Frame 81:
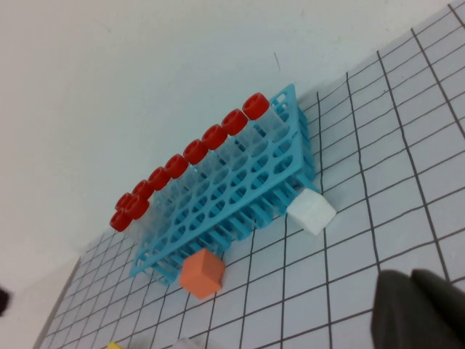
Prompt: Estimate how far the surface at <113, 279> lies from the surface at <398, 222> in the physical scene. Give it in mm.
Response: About 470 mm

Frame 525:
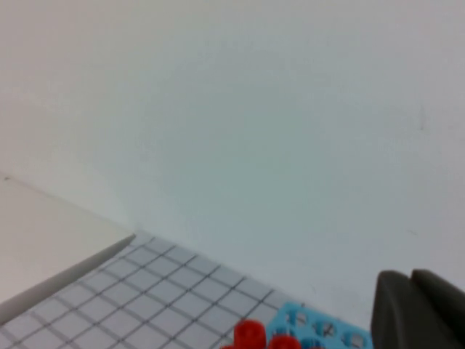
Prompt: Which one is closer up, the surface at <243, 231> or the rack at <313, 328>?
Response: The rack at <313, 328>

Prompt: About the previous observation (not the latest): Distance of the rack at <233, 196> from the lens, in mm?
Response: About 471 mm

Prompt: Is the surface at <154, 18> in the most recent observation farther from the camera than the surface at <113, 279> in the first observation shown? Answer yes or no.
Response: No

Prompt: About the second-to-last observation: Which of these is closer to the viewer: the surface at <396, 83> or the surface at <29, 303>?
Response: The surface at <396, 83>

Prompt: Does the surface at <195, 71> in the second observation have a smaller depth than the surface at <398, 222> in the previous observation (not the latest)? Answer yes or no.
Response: No

